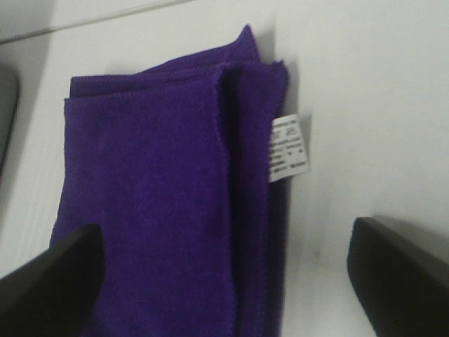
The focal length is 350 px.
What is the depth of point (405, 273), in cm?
8.9
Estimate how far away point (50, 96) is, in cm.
33.4
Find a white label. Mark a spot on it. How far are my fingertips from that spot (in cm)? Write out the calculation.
Where the fingertips would meet: at (225, 247), depth ≈ 12.0 cm
White label: at (287, 149), depth ≈ 16.7 cm
Forward = object depth − fingertip depth = 16.7 − 12.0 = 4.7 cm
Right of the fingertips ≈ 3.0 cm
Down from the fingertips ≈ -3.4 cm
Straight-line distance = √(forward² + right² + down²) = √(4.7² + 3.0² + (-3.4)²) = 6.5 cm
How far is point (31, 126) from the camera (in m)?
0.350
